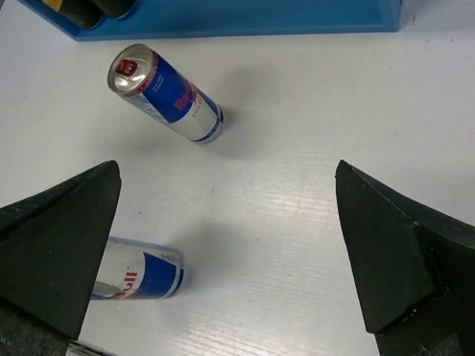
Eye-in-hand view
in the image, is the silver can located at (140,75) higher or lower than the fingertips higher
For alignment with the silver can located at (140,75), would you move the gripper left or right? left
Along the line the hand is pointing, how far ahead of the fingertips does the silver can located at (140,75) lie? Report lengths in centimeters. roughly 16.0 centimeters
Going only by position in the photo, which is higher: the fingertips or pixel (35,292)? the fingertips
